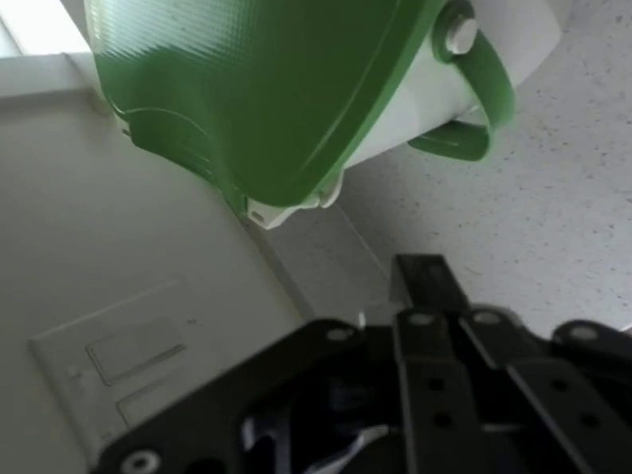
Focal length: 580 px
(1) At what distance from the camera does the green lid at 274,56 appear?
Solution: 27.8 cm.
(2) camera to the white bin at 508,5 longer than camera to the spot at 115,215? Return a boolean.
Solution: False
(3) Please report the distance between the lens and the spot at 13,444.
Solution: 36.4 cm.
(4) Of the spot at 294,197 and the spot at 493,447, which sits deeper in the scene?
Solution: The spot at 294,197.
(5) I want to know how far the spot at 203,417 is from the camera.
Solution: 9.5 cm.
(6) what is distance of the spot at 401,225 to the camera
Solution: 55.3 cm.
